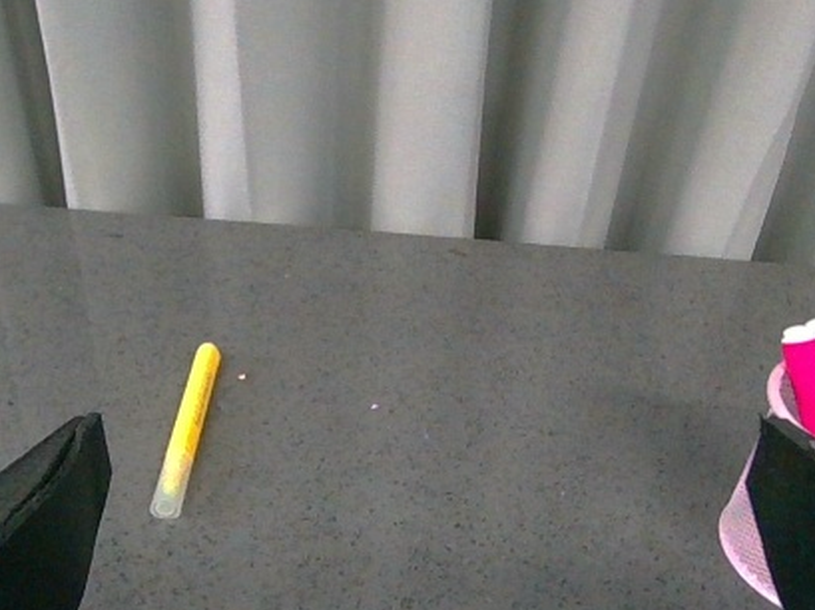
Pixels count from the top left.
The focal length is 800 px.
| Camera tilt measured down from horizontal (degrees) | 33 |
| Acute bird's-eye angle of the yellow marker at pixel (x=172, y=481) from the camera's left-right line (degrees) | 89 |
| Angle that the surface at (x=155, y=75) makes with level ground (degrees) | 85 |
